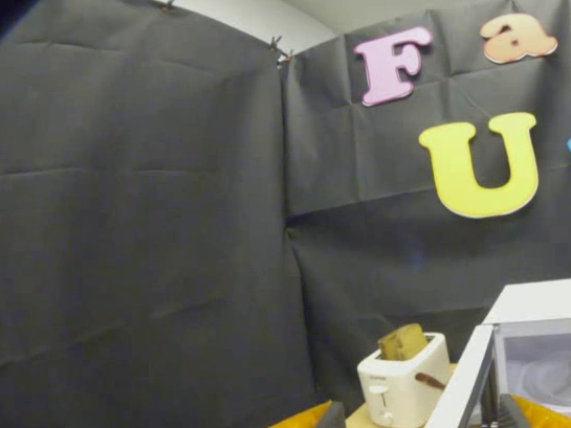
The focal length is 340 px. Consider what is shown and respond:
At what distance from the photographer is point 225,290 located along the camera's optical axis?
35.86 inches

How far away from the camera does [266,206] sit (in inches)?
42.91

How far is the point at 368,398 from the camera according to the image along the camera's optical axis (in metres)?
0.57

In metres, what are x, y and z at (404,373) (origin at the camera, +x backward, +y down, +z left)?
(-0.518, 0.331, -0.200)

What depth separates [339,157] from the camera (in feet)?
3.70

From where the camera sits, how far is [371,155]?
41.83 inches

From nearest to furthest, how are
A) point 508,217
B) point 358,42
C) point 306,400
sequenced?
point 508,217 → point 306,400 → point 358,42

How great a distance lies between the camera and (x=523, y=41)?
808mm

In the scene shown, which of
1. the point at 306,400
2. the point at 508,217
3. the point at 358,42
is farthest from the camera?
the point at 358,42

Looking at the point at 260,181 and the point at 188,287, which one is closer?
the point at 188,287

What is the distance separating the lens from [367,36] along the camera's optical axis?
123.4cm

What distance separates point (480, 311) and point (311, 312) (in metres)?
0.55

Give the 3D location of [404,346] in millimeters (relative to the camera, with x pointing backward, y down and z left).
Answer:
(-596, 307, -228)

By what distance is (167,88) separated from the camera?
37.99 inches

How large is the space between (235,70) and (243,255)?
0.79 meters

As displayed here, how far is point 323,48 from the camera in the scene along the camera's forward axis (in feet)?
4.42

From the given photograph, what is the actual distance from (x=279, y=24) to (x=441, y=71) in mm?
1722

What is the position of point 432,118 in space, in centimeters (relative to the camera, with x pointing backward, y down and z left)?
(-97.3, -36.5, -44.5)

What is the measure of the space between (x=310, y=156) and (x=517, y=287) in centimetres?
82.4

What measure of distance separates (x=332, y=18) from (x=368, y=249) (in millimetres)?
2609

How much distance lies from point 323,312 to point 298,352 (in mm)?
173

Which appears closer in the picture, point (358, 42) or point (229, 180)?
point (229, 180)

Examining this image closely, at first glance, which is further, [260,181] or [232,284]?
[260,181]
